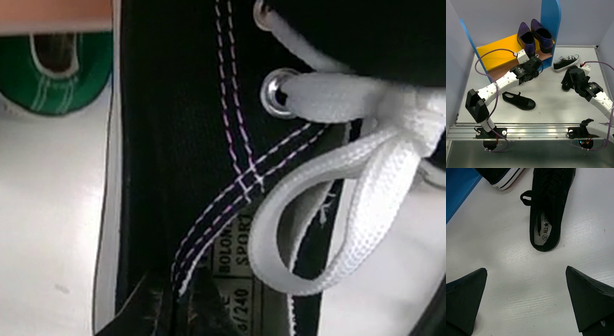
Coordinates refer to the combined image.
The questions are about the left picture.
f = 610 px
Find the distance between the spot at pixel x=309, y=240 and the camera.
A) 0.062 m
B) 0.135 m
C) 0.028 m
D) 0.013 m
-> B) 0.135 m
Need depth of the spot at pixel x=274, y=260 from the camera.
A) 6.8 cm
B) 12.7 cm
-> B) 12.7 cm
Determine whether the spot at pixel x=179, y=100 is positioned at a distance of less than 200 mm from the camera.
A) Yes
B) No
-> A) Yes
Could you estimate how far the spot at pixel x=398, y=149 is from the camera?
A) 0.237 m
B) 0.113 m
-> B) 0.113 m
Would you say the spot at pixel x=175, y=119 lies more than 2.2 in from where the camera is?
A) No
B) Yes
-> B) Yes
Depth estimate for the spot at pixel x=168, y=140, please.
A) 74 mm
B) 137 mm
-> B) 137 mm
